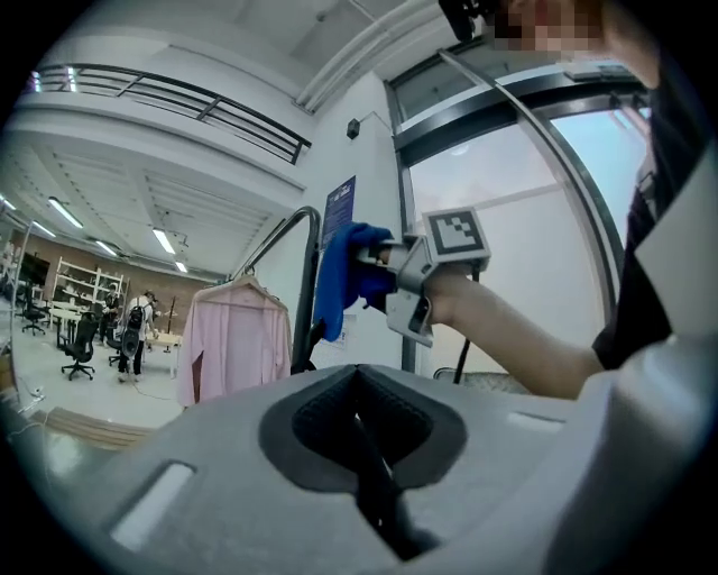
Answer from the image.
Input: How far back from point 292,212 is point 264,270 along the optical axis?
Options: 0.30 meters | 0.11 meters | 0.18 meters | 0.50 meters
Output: 0.50 meters
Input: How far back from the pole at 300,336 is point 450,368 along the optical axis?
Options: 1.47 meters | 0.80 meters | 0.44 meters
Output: 0.44 meters
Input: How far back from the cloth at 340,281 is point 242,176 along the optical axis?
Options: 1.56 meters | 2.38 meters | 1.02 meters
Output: 1.02 meters
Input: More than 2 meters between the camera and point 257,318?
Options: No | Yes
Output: No
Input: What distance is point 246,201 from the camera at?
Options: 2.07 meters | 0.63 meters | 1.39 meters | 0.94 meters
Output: 1.39 meters
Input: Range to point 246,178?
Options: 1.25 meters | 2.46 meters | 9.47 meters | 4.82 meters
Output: 1.25 meters
